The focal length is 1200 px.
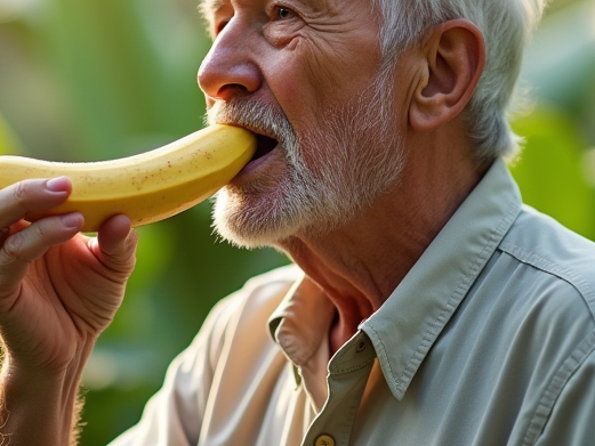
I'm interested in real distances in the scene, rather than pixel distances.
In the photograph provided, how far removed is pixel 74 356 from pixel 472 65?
29.4 inches

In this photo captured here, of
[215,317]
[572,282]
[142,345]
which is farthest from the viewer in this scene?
[142,345]

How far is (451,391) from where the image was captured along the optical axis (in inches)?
62.8

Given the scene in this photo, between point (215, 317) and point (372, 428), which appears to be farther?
point (215, 317)

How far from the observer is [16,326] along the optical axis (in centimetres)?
167

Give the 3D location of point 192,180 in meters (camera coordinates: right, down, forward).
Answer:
(-0.15, -0.06, 1.72)

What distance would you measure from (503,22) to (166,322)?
7.62ft

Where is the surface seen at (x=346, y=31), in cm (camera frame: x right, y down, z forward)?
(7, -29, 181)

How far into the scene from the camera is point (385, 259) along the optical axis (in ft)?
5.99

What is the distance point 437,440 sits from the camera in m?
1.56

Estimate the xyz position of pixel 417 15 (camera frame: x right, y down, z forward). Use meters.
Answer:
(0.18, -0.32, 1.82)

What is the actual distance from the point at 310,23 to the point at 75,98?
2353mm

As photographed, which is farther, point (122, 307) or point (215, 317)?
point (122, 307)

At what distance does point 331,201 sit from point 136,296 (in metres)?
2.18

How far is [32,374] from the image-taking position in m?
1.74

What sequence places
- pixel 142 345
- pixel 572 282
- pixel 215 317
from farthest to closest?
1. pixel 142 345
2. pixel 215 317
3. pixel 572 282

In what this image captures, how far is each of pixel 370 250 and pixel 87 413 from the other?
6.83 feet

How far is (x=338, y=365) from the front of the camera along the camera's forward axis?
1.69m

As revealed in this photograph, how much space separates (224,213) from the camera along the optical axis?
183 cm

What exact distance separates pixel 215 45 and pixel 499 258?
0.55m

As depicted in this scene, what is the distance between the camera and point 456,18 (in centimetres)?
183

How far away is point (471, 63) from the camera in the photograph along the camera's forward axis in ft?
6.07

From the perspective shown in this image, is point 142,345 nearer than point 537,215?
No
